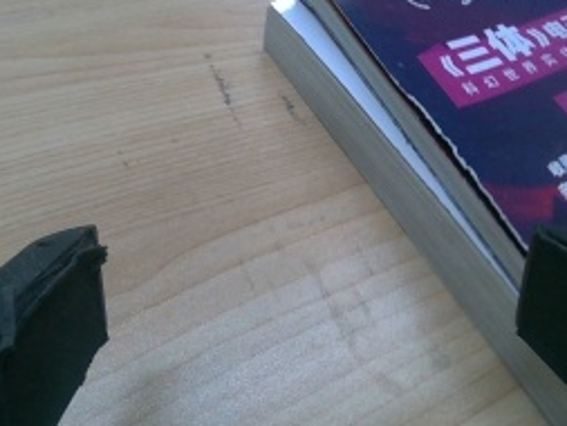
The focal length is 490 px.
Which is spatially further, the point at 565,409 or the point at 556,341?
the point at 565,409

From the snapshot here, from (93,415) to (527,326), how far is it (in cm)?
10.2

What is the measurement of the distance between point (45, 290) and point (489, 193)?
0.359 feet

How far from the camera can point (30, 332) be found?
0.07 meters

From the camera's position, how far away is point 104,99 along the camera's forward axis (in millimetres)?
178

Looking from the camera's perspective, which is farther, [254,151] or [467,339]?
[254,151]

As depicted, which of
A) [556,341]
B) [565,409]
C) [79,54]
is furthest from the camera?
[79,54]

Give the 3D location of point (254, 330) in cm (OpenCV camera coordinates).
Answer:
(-0.8, 3.3, 13.5)

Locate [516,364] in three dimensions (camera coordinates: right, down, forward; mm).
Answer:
(62, 41, 132)

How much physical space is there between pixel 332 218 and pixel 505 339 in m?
0.06

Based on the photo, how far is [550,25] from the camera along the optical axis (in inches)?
7.21

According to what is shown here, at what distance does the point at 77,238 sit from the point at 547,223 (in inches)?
4.50

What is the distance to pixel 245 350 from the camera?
13.2cm

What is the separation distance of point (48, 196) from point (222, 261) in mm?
62

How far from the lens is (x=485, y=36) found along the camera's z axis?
0.574 feet

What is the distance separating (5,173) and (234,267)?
0.08 meters

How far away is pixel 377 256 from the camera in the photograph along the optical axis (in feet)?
0.50

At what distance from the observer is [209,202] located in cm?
15.7

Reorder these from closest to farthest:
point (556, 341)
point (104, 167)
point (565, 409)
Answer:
point (556, 341) < point (565, 409) < point (104, 167)

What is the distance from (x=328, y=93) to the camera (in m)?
0.17

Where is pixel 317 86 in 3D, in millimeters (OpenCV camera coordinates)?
(12, -45, 175)

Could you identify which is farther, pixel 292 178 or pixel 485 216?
pixel 292 178

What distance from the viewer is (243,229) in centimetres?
15.3
